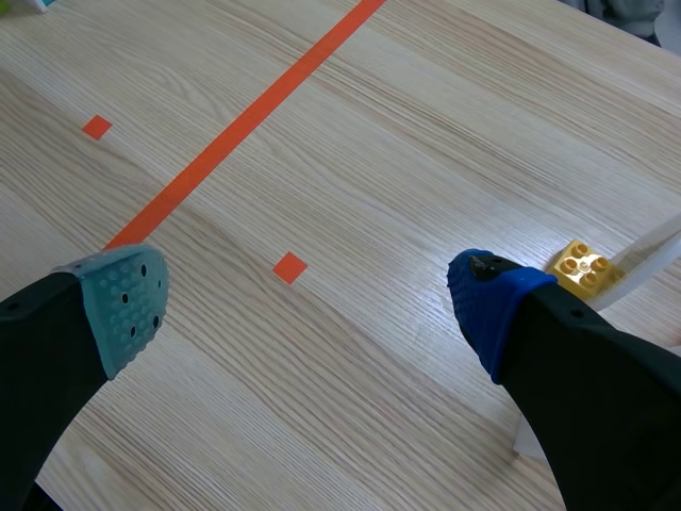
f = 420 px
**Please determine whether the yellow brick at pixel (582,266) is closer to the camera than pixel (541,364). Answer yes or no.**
no

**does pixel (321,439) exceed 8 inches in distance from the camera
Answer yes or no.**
yes

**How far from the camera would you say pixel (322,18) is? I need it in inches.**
16.3 inches

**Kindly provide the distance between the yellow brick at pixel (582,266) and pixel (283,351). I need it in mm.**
222 millimetres

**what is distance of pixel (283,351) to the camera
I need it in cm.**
29.4 centimetres

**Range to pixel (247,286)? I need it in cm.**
31.0 centimetres

